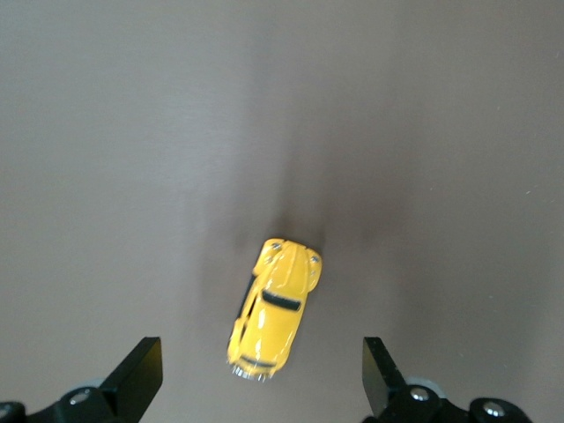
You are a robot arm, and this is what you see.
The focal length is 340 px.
Query: Locate the car with one point.
Result: x=273, y=307
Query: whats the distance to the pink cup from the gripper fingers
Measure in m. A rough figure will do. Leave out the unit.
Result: Pink cup not visible.
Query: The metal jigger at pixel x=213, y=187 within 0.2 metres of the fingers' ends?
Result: No metal jigger in view.
